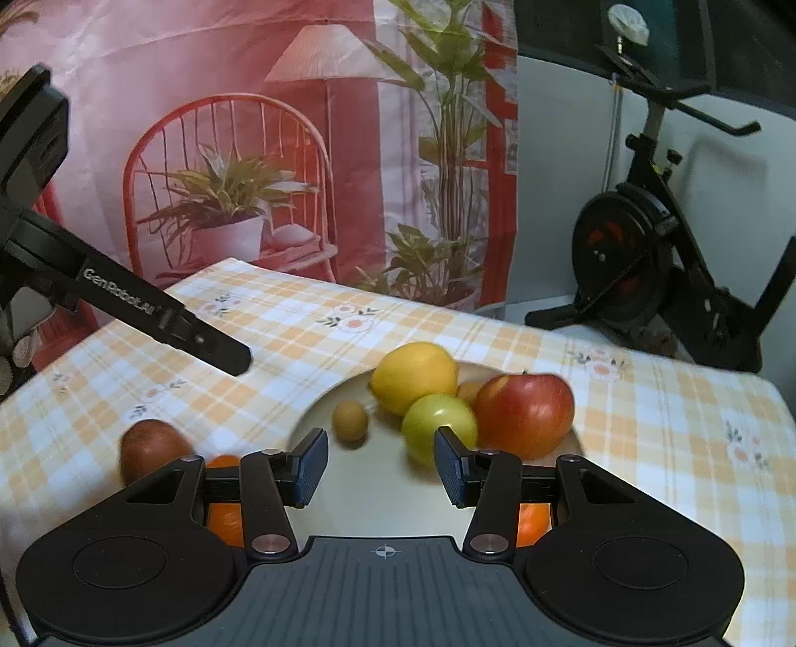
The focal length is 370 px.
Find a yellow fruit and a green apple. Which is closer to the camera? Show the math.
Yellow fruit: at (418, 369), depth ≈ 25.5 cm
Green apple: at (432, 412), depth ≈ 22.2 cm
Depths: 22.2 < 25.5
Closer: green apple
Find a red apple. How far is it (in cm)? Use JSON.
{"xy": [526, 414], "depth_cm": 20.6}
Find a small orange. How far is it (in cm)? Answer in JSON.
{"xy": [225, 522], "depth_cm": 17.4}
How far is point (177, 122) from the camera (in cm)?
49.1
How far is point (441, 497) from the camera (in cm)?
21.8
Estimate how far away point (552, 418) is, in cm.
20.3
